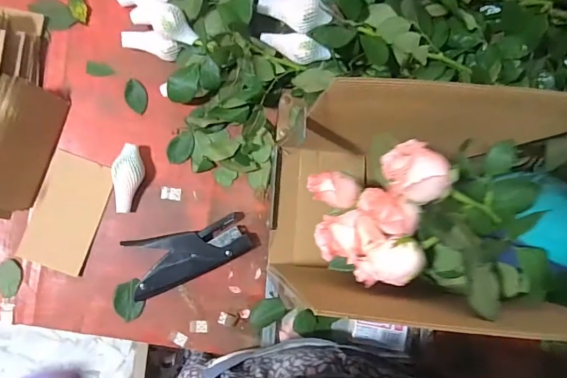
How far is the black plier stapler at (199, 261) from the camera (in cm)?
49.9
